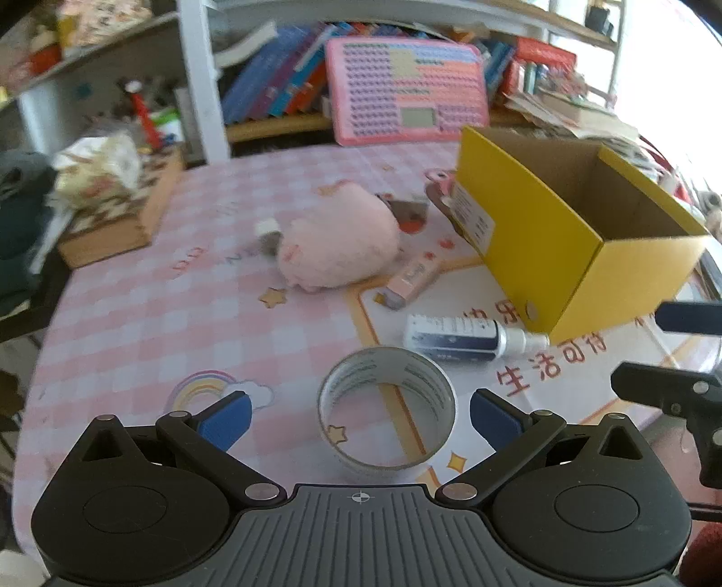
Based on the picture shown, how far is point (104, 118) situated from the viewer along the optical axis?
0.432m

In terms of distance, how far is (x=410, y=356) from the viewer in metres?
0.215

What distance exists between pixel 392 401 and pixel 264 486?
0.183m

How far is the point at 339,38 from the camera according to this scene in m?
0.459

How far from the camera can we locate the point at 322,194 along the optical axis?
17.04 inches

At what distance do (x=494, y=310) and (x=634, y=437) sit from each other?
9.42 inches

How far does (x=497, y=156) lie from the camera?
0.273 meters

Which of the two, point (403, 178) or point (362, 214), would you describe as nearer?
point (362, 214)

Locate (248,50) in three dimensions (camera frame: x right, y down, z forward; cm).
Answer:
(-19.6, -44.9, 42.8)

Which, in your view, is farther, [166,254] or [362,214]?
[166,254]

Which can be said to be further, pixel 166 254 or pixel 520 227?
pixel 166 254

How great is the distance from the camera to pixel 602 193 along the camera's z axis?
371 mm

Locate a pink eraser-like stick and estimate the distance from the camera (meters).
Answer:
(413, 278), 0.299 meters

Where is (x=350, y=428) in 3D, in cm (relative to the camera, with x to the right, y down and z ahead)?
(-0.9, 8.1, 22.4)

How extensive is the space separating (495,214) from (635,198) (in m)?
0.236

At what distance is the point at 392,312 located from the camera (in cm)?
29.5

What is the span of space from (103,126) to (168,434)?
0.682 m

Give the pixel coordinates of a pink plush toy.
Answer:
(339, 239)

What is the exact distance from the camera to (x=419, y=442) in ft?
0.713
